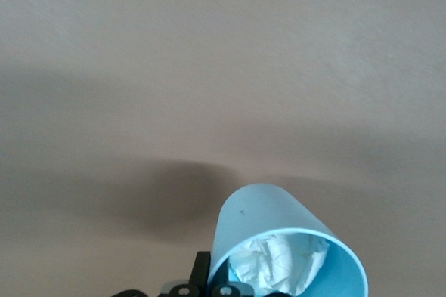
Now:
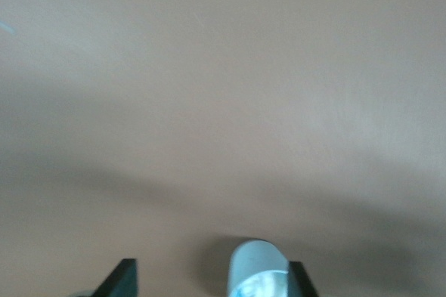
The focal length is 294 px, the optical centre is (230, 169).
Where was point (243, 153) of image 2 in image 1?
[270, 56]
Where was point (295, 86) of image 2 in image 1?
out of view
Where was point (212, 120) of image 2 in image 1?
[224, 12]
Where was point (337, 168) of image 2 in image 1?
[395, 63]
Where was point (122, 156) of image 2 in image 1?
[109, 78]
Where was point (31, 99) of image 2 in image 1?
out of view
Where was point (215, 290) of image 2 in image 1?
hidden
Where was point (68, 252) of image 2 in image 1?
[65, 212]
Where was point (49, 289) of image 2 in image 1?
[52, 258]
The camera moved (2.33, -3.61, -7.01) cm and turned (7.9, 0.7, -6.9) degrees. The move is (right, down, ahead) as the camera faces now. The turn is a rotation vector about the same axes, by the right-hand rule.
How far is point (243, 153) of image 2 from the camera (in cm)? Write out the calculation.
Same point in image 1: (270, 56)
Lens distortion: small
Corrected for the turn = (270, 56) rotated by (-7.9, -0.7, 6.9) degrees = (275, 106)
Shift in y = 106 - 153 = -47 px
Pixels from centre = 106 - 169 = -63 px
Depth = (focal length · move down - pixels from centre · move ahead) / shift = (294 · (-3.61) - (-63) · (-7.01)) / (-47) = (-1061.34 - 441.63) / (-47) = -1502.97 / (-47) = 32.0 cm
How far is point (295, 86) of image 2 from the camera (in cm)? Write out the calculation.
Same point in image 1: out of view, so can't triangulate
Estimated depth ≈ 30.1 cm
